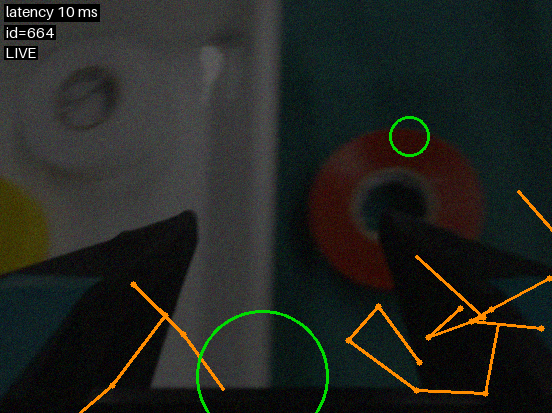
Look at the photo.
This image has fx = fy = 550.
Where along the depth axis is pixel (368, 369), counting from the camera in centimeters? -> 24.2 centimetres.
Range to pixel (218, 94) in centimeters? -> 29.5 centimetres.
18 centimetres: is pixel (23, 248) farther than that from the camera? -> Yes.
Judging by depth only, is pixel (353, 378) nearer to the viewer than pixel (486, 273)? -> No.
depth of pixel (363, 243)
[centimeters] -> 24.0 centimetres.
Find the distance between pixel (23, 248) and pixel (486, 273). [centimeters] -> 23.4 centimetres.
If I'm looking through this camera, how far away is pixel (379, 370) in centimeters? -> 24.1 centimetres.
